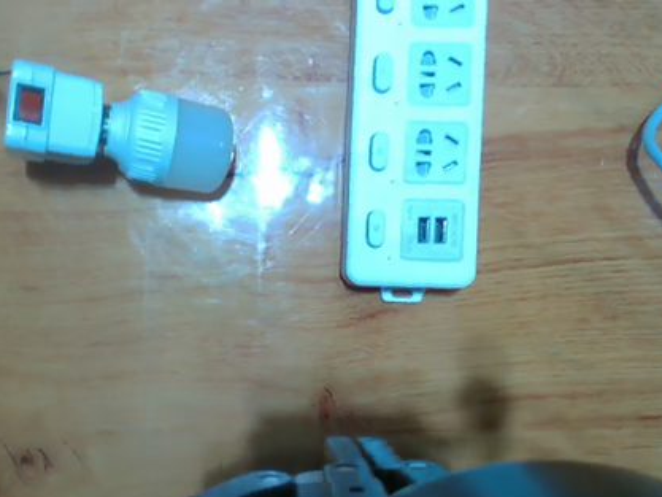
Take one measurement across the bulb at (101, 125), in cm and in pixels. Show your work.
True size ≈ 11.5 cm
Endpoints: (9, 107), (231, 152)
Size in pixels = √((231 - 9)² + (152 - 107)²) = 227 px
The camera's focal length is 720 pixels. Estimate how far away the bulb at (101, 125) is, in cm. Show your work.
Depth = focal length × true size / size in pixels = 720 × 11.5 / 227 = 36.5 cm
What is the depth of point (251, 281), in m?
0.428
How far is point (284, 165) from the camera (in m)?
0.426
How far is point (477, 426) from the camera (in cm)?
42.5
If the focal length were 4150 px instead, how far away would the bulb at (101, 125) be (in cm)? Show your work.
Depth = focal length × true size / size in pixels = 4150 × 11.5 / 227 = 210.2 cm
